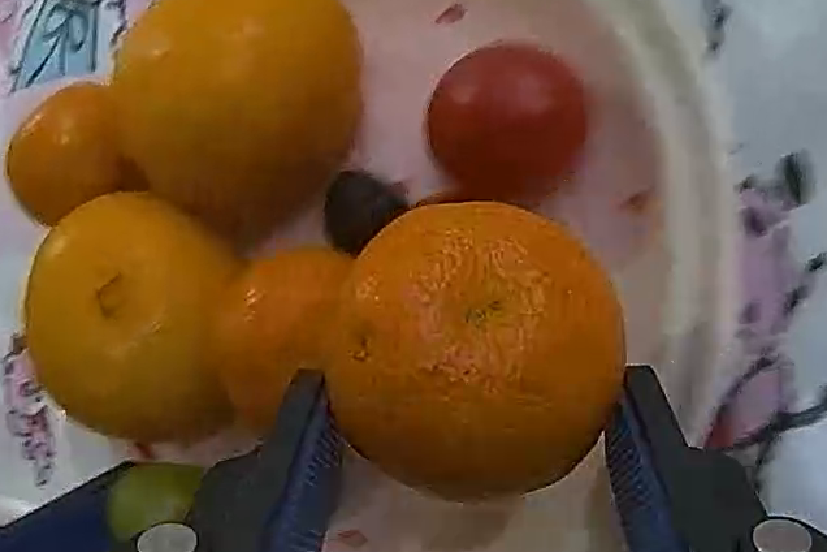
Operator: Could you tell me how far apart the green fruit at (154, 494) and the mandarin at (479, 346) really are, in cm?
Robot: 11.0
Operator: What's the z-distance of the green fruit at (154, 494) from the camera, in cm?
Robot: 16.5
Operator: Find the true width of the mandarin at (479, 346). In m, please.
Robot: 0.040
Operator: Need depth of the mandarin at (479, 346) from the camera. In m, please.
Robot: 0.102
